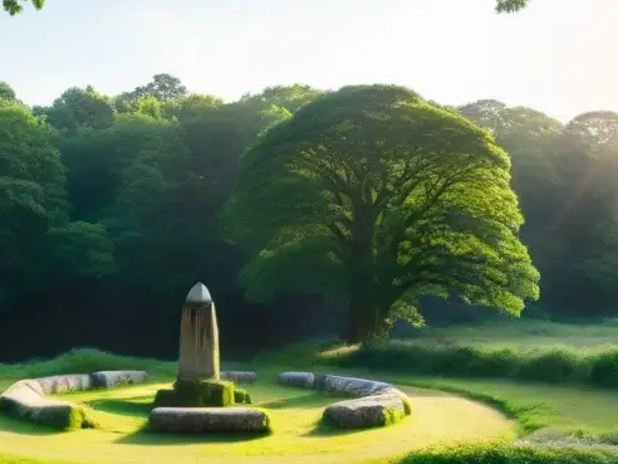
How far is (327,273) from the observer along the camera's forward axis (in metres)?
29.7

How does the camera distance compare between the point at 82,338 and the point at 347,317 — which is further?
the point at 82,338

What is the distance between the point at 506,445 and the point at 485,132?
2022 centimetres

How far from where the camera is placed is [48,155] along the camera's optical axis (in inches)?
1569

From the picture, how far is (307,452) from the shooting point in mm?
12986

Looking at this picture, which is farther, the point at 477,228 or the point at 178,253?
the point at 178,253

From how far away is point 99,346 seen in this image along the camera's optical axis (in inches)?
1580

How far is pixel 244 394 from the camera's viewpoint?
18.2 m

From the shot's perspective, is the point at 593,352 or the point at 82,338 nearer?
the point at 593,352

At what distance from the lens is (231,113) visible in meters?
44.5

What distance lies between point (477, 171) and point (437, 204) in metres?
1.91

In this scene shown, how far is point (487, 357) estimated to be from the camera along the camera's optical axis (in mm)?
24197

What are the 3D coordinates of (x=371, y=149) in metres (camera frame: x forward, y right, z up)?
(28.65, 2.27, 3.10)

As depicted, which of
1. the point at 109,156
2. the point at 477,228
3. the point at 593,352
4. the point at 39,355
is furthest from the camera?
the point at 109,156

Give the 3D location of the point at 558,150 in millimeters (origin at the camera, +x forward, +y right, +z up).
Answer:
(56934, 18107, 5726)

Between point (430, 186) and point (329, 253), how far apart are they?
477cm

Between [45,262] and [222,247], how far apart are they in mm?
10061

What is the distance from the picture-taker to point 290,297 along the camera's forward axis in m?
42.7

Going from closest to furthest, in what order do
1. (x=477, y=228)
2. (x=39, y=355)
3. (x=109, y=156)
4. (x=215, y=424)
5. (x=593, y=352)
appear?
(x=215, y=424) → (x=593, y=352) → (x=477, y=228) → (x=39, y=355) → (x=109, y=156)

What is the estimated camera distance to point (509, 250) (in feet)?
92.7

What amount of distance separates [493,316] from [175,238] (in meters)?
22.0

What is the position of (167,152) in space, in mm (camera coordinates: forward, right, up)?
(42349, -8535, 4672)

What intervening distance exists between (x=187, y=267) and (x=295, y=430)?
2543 centimetres
